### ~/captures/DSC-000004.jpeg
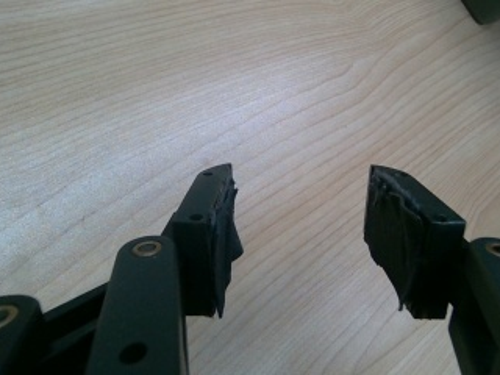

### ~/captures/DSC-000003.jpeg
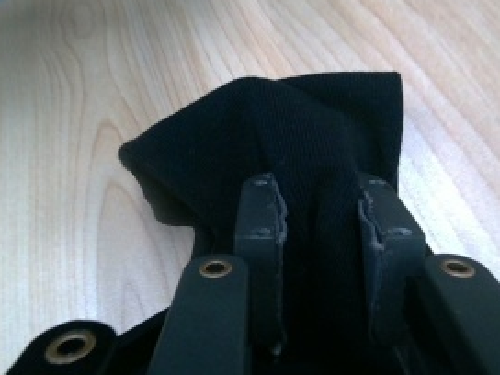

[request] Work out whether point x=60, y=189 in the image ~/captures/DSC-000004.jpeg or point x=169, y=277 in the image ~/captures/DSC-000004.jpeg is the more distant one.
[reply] Point x=60, y=189 in the image ~/captures/DSC-000004.jpeg
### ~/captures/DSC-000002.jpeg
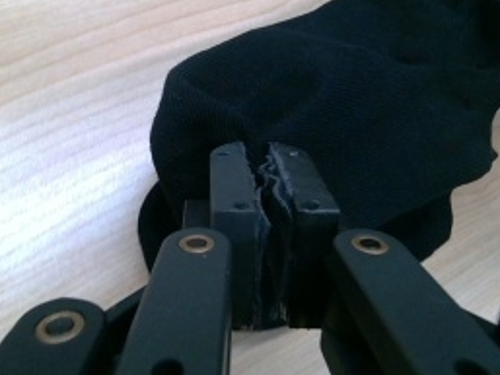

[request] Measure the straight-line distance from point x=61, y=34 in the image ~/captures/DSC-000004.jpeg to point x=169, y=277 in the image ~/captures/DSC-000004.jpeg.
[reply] About 0.126 m
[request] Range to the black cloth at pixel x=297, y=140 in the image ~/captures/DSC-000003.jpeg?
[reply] About 0.087 m
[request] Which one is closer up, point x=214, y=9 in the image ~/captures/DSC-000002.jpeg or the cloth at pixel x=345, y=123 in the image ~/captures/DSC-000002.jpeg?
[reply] The cloth at pixel x=345, y=123 in the image ~/captures/DSC-000002.jpeg
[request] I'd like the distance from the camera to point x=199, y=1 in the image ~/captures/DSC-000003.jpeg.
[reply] About 0.181 m
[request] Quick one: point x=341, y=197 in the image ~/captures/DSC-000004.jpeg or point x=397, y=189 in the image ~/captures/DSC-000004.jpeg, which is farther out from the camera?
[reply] Point x=341, y=197 in the image ~/captures/DSC-000004.jpeg
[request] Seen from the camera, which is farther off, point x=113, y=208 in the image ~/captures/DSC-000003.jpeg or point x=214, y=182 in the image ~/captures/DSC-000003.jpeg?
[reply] Point x=113, y=208 in the image ~/captures/DSC-000003.jpeg
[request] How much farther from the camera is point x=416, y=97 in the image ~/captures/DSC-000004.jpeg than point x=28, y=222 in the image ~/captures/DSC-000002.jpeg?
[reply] 0.067 m
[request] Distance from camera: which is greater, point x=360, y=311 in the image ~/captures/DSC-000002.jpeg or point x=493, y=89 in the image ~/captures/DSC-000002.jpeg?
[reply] Point x=493, y=89 in the image ~/captures/DSC-000002.jpeg
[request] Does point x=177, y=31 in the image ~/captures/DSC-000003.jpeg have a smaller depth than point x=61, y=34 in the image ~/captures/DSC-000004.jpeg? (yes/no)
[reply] No
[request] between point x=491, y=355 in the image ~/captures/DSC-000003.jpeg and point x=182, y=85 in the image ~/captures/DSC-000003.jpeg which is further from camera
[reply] Point x=182, y=85 in the image ~/captures/DSC-000003.jpeg
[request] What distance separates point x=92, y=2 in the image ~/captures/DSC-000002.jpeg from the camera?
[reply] About 0.173 m
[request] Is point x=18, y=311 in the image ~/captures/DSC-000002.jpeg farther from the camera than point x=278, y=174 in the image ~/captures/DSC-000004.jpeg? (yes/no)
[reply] No
